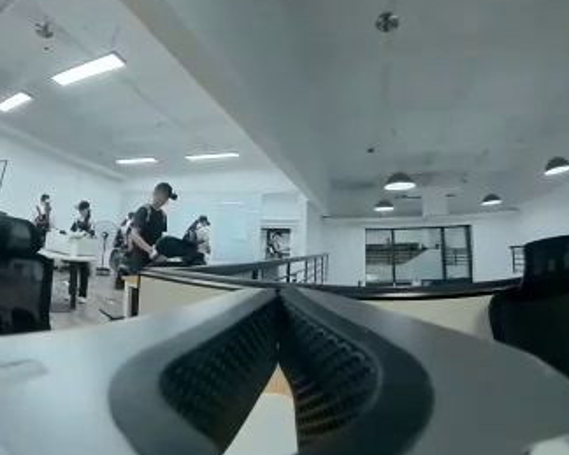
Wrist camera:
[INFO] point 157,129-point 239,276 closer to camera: point 239,276
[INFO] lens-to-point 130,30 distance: 2.44 m
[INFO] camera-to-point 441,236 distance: 6.35 m
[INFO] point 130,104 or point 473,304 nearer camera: point 473,304
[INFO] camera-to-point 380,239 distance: 6.60 m
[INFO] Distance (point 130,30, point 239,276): 3.21 m
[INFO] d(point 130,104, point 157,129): 1.03 m
